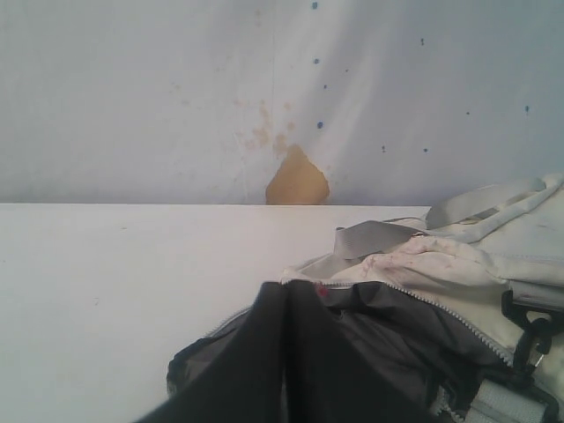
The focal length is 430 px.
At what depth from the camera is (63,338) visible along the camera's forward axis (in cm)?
45.2

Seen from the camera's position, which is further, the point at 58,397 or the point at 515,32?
the point at 515,32

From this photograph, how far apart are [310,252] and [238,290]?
0.14 m

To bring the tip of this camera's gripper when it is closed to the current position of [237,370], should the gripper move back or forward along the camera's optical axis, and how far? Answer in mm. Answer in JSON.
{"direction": "back", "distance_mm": 46}

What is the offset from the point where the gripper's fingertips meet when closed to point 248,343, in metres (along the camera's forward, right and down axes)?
(-0.037, -0.008, -0.003)

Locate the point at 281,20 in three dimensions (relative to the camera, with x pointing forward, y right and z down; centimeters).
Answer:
(69.1, 0.2, -27.1)

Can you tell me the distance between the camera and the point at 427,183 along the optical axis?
2.570 feet

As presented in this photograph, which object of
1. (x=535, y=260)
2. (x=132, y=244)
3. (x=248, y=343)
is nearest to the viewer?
(x=248, y=343)

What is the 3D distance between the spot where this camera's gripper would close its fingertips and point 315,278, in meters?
0.38

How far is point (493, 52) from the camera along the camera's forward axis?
70.0 centimetres

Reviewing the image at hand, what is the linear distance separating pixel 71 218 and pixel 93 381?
1.305 feet

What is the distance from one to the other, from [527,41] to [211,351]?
66.2 centimetres

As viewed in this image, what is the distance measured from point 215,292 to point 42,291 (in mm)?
209

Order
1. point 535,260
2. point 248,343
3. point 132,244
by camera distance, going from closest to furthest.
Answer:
point 248,343, point 535,260, point 132,244

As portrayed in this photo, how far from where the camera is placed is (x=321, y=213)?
2.476ft

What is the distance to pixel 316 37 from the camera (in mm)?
698

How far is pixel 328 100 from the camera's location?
0.73m

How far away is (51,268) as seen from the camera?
0.58m

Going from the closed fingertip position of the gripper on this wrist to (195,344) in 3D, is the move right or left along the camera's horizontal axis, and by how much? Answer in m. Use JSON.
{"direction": "left", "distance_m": 0.086}

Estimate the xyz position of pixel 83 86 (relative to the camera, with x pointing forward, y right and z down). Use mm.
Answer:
(735, -331, -176)

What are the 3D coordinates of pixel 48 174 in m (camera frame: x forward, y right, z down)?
(0.799, -0.423, -0.033)

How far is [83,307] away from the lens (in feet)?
1.65

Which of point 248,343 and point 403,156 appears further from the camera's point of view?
point 403,156

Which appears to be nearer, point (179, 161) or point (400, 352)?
point (400, 352)

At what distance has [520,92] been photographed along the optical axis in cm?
72.2

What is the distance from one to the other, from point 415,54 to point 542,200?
0.30m

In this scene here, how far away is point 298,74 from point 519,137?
39.4cm
